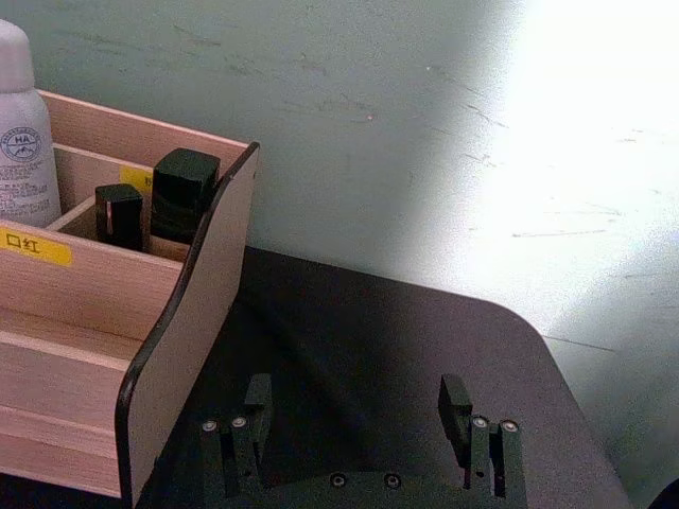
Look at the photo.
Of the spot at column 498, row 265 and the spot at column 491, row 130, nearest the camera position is the spot at column 491, row 130.
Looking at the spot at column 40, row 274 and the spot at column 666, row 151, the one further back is the spot at column 666, row 151.
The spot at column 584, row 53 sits 34.6 centimeters from the camera.
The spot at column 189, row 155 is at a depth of 23.3 centimeters.
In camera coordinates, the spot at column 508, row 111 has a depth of 37.2 centimeters.
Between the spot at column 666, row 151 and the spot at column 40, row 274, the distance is 50.8 centimeters.
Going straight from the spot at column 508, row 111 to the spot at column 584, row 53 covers 7.1 centimeters.
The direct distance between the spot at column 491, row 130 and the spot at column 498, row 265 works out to 15.1 centimeters.
